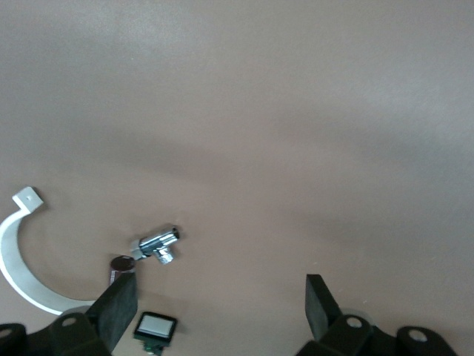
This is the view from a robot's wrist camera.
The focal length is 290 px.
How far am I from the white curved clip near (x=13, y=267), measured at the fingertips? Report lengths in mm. About 359 millimetres
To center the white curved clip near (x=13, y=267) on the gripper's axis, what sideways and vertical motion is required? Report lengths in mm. Left: 287 millimetres, then down: 69 millimetres
